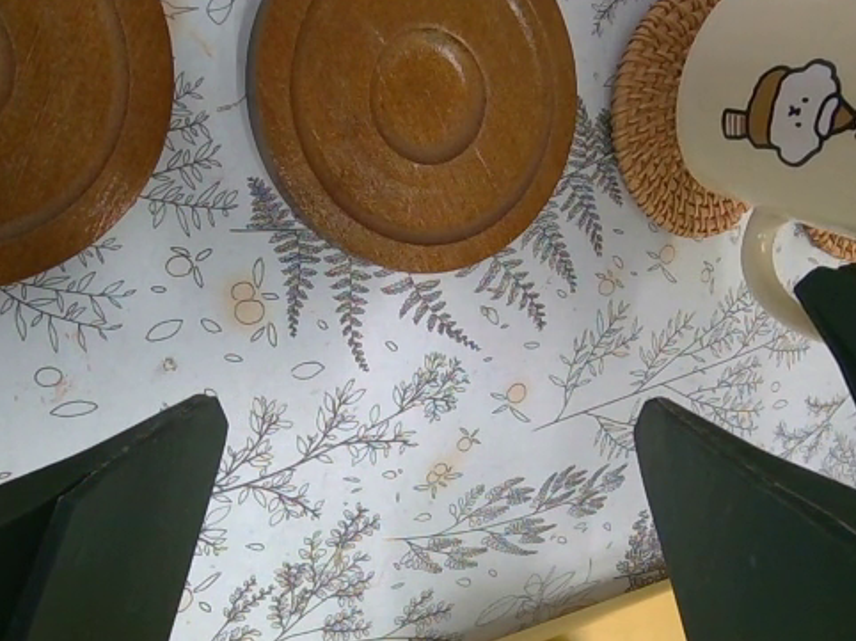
Would the glossy yellow ceramic mug be on the left or right hand side of a person looking over the camera's shoulder? right
If the gripper was sweeping leftward in the camera view to line up with the glossy yellow ceramic mug and stopped now, which describes its error, overshot or stopped short? overshot
Someone sees this photo reflected in a mirror. Which half, left or right, should they look at to find the part of the tan coaster at (691, 212)? left
